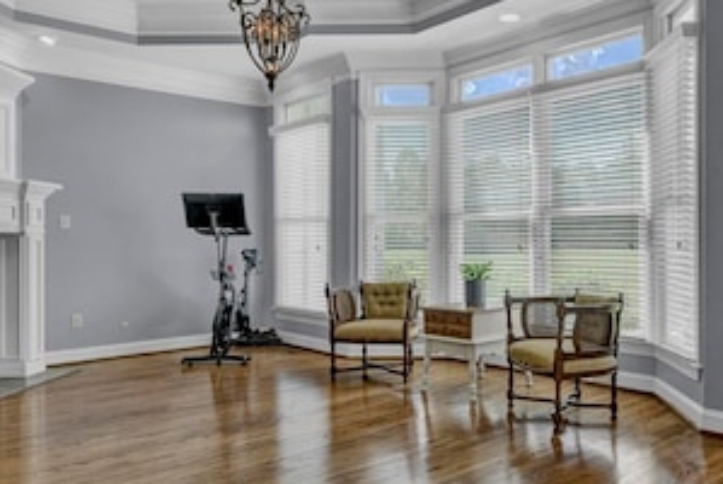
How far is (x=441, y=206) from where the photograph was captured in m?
6.40

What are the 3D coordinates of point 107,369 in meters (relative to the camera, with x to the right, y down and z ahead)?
(-2.21, 1.13, 6.39)

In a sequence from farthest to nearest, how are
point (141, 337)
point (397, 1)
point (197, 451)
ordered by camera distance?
point (141, 337) → point (397, 1) → point (197, 451)

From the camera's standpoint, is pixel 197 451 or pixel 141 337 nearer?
pixel 197 451

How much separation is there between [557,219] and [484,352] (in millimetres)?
1296

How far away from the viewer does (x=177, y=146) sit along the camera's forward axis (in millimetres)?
7349

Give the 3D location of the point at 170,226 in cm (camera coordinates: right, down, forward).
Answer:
(-192, -16, 733)

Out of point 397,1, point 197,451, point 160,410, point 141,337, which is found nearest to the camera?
point 197,451

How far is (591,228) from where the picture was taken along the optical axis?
517cm

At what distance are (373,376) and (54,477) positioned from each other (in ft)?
9.09

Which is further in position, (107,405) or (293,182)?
(293,182)

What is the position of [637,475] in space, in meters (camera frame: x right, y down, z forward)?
(1.33, 1.12, 3.16)

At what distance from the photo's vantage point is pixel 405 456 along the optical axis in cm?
361

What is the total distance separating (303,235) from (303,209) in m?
0.29

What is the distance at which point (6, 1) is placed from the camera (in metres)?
5.65

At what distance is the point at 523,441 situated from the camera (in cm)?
378

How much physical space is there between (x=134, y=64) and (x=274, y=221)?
2.14m

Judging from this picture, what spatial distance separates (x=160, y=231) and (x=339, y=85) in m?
2.35

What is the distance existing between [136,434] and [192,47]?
3.61m

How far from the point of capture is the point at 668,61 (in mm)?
4321

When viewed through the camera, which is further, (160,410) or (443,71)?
(443,71)

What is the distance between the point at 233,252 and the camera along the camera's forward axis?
7.69 meters

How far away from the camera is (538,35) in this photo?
5.53 m
